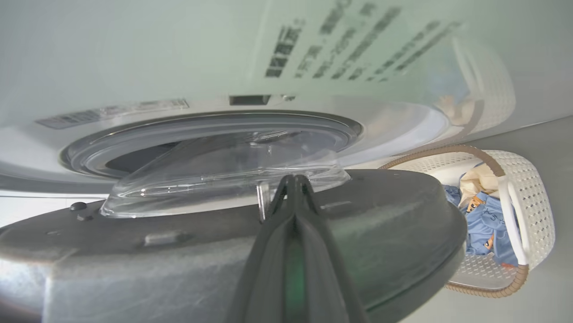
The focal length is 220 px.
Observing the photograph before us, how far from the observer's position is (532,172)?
0.271 metres

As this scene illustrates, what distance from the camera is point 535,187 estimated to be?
0.255m

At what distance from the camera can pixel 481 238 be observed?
343 millimetres

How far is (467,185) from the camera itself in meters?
0.383

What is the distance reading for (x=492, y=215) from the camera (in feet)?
1.051

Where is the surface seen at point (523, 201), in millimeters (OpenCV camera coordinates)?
(270, 28, 240)

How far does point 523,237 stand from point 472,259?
0.523 ft

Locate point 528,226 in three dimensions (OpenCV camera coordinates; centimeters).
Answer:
(26.9, 5.6, 23.3)

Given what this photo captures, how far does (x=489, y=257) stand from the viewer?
0.336 metres

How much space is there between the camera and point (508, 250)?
0.996ft

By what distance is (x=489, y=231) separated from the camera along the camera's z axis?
0.325m

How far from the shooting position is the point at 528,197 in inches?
9.61

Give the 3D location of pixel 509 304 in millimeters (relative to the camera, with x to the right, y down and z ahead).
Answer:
(396, 227, 369)
